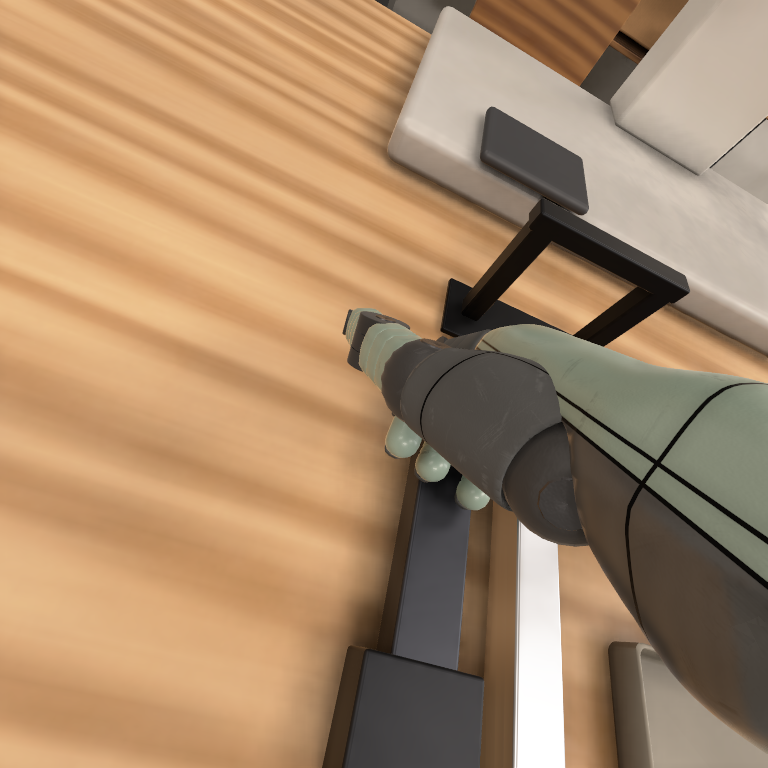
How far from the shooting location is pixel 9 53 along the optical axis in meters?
0.294

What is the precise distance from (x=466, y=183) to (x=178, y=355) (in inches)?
12.51

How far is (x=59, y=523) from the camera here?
18.0cm

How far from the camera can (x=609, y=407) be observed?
7.9 centimetres

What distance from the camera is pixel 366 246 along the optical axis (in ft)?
1.106

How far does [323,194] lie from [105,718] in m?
0.351

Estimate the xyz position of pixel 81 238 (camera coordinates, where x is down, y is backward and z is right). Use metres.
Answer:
(-0.088, -0.247, -0.182)

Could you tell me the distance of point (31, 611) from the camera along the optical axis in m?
0.163

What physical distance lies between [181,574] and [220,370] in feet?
0.357

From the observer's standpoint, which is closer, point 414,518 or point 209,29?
point 414,518

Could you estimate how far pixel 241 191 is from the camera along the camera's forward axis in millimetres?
314

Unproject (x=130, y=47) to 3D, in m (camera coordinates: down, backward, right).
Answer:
(-0.283, -0.345, -0.214)

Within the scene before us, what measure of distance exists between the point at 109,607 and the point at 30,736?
43 mm

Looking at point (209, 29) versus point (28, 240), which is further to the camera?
point (209, 29)

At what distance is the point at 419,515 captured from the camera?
21.5cm

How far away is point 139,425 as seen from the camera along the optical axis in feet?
0.689

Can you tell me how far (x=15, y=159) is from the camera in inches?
10.06

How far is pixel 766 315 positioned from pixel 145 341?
0.617 metres

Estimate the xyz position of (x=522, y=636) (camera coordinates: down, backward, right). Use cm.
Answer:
(12.5, -20.3, 6.9)

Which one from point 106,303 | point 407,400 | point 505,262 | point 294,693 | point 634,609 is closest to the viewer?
point 634,609

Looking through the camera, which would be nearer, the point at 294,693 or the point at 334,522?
the point at 294,693

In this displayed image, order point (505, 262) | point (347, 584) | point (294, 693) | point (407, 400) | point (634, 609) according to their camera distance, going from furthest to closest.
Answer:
point (505, 262)
point (347, 584)
point (294, 693)
point (407, 400)
point (634, 609)

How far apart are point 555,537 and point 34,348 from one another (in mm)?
252
